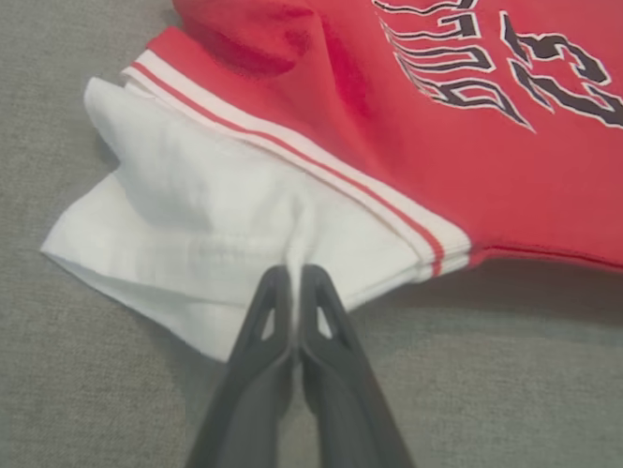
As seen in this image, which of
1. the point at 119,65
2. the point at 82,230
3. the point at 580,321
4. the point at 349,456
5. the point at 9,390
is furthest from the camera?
the point at 119,65

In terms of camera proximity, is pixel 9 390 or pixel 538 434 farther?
pixel 538 434

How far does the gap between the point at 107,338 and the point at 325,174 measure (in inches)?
3.57

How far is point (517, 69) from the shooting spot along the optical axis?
9.72 inches

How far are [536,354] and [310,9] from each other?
16.9cm

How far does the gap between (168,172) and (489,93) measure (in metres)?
0.16

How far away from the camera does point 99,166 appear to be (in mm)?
181

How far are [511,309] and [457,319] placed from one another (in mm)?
24

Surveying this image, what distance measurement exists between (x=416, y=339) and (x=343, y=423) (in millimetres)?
110

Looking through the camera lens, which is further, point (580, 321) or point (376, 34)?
point (376, 34)

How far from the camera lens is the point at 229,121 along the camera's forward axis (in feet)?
0.62

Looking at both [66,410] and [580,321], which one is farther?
[580,321]

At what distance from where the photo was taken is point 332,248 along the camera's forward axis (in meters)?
0.12

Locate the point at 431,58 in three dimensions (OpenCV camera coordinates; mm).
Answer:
(61, -88, 236)

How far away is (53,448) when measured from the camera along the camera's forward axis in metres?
0.13

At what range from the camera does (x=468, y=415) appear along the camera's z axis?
0.16 meters

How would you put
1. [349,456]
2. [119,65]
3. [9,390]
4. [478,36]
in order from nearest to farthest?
[349,456]
[9,390]
[119,65]
[478,36]

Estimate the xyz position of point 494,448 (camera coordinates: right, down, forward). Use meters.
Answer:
(0.065, 0.076, 0.161)

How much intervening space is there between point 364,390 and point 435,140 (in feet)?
0.46

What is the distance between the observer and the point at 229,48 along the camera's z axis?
209mm

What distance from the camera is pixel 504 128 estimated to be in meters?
0.21

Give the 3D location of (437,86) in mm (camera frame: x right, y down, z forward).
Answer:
(59, -69, 218)

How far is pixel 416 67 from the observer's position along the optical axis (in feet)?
0.74
